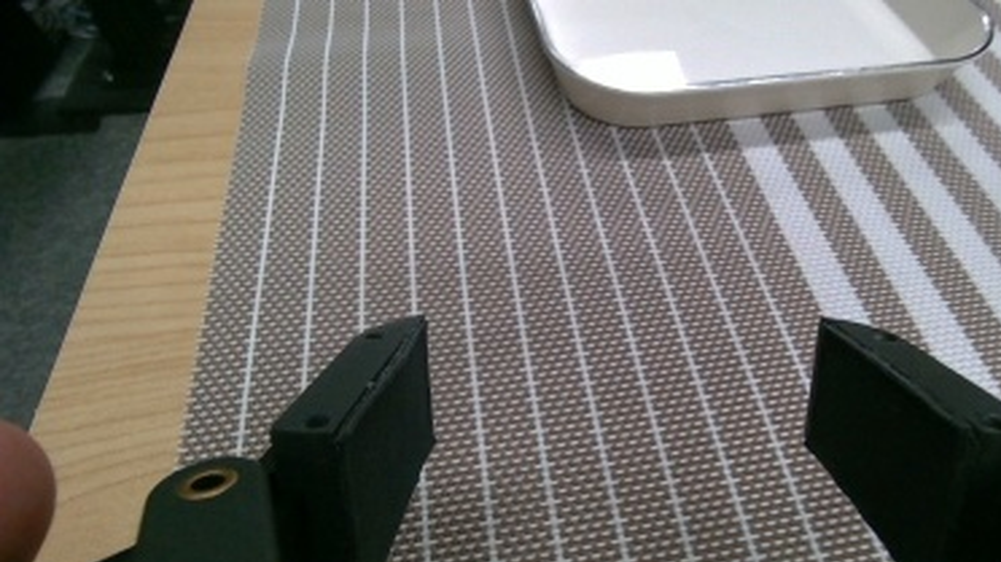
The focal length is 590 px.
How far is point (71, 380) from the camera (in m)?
0.131
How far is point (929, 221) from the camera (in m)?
0.166
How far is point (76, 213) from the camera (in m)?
1.000
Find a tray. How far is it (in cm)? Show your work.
Location: (663, 60)
Endpoints: (552, 63), (961, 63)
Span in the image = 961 - 552 = 409 px
Physical span ≈ 12.7 cm
Distance = focal length * physical span / span in the image = 590 * 12.7 / 409 = 18.3 cm
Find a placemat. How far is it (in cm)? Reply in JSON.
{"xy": [622, 262], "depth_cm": 15.4}
